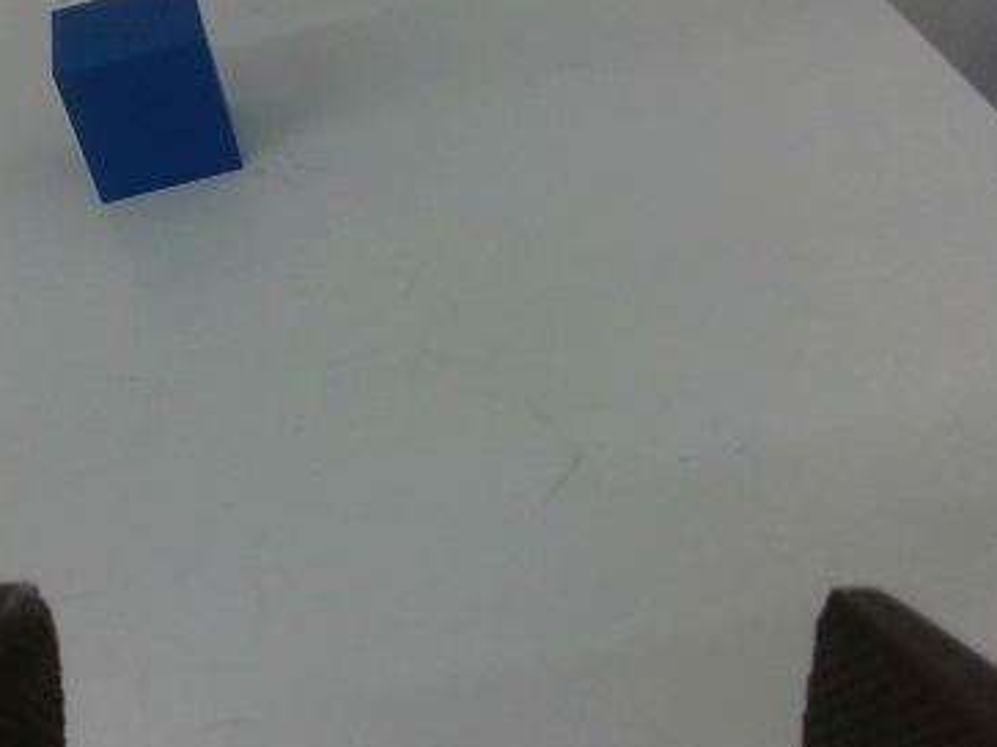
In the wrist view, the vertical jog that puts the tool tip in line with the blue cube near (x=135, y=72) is 1.5 cm up.
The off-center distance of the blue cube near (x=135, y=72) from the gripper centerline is 8.4 cm left.
